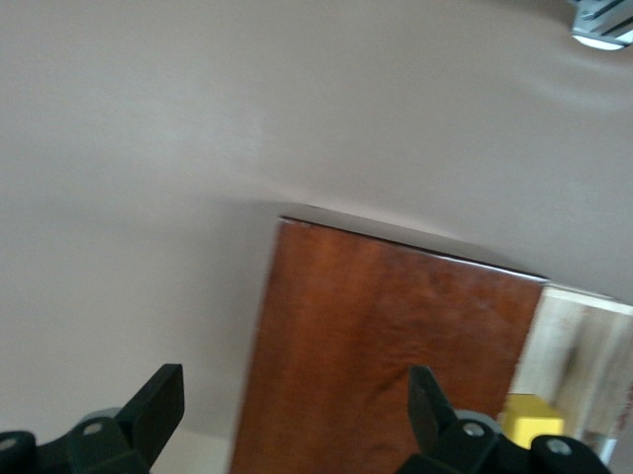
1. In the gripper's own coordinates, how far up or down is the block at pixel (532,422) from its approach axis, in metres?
Down: 0.160 m.
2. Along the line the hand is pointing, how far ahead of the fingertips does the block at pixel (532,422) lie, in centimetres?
24.3 cm.
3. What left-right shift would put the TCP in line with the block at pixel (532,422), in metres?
Right: 0.246 m.
